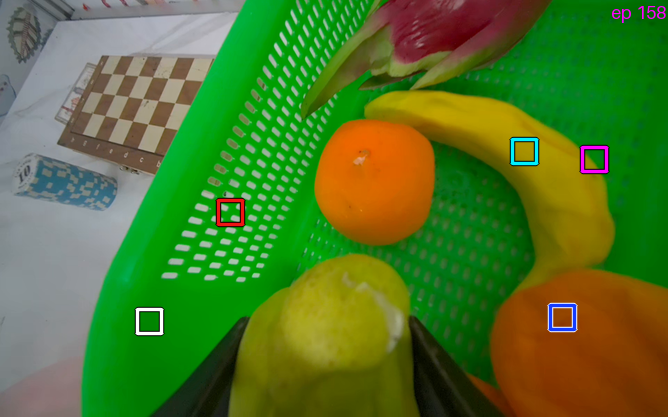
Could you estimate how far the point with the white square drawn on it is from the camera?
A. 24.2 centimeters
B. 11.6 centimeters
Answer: B
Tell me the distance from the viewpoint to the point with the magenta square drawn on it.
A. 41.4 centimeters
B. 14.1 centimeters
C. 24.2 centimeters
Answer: B
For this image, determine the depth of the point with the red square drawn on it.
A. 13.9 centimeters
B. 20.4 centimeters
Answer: A
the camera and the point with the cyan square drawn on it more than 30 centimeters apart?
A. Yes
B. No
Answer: B
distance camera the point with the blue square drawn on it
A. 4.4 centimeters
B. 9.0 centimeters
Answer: B
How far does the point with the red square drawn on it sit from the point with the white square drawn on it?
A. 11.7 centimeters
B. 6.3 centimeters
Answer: B
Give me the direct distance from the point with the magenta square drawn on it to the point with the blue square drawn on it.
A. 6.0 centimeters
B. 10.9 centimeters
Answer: B
